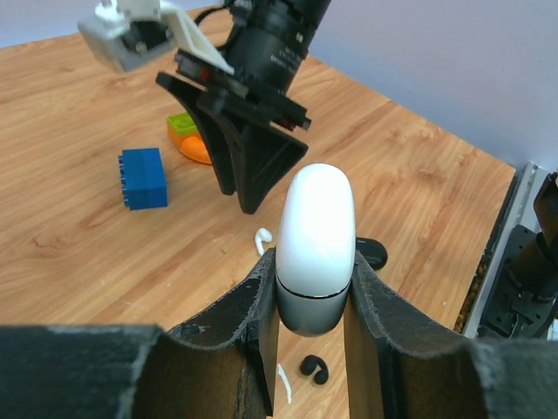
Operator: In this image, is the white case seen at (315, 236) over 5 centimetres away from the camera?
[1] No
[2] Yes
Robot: 2
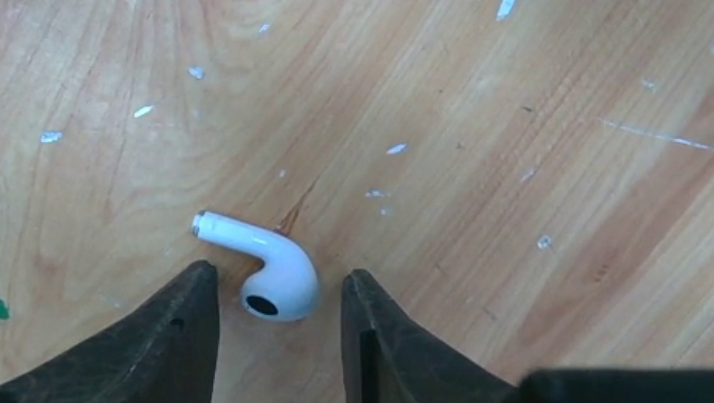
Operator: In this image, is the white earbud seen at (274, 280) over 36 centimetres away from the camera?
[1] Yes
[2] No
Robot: 2
